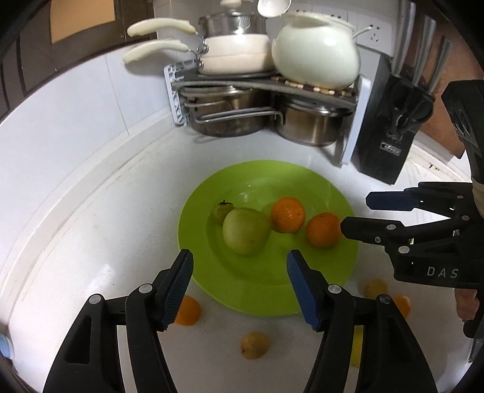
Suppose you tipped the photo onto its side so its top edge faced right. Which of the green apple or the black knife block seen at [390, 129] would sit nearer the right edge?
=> the black knife block
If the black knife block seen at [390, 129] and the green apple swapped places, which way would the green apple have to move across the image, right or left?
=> right
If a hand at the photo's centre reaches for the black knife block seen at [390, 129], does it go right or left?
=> right
